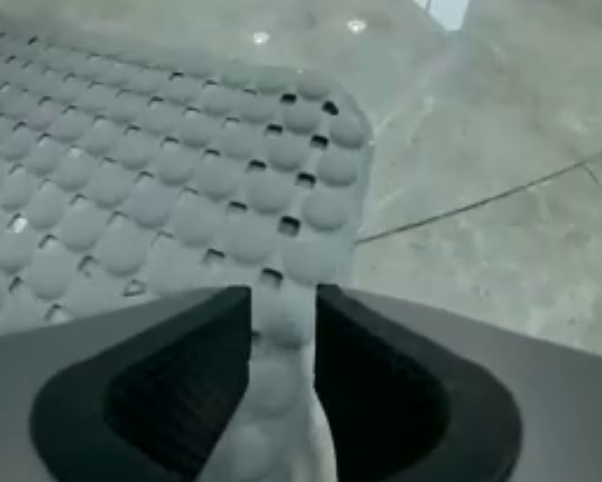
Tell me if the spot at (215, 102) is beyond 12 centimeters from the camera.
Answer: yes
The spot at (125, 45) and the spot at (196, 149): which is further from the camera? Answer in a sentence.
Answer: When the spot at (125, 45) and the spot at (196, 149) are compared by camera distance, the farther is the spot at (125, 45).
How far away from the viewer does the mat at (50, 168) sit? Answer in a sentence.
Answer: The mat at (50, 168) appears at a camera distance of 18.7 centimeters.
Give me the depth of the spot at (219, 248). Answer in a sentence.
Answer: The image puts the spot at (219, 248) at a depth of 17.6 centimeters.
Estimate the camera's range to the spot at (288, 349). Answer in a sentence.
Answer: From where the picture was taken, the spot at (288, 349) is about 15.9 centimeters away.
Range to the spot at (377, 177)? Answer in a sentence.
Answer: The distance from the camera to the spot at (377, 177) comes out to 19.4 centimeters.
